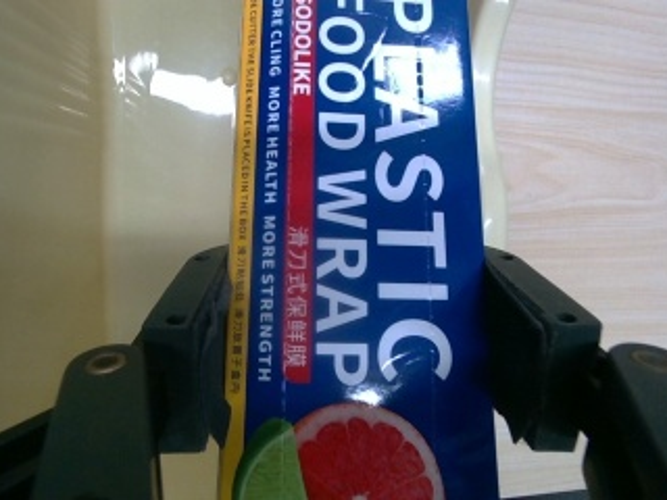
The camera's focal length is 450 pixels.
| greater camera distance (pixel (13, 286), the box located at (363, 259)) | Pixel (13, 286). |
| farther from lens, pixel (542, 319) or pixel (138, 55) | Pixel (138, 55). |
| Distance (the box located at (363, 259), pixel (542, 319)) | 3.4 cm. |
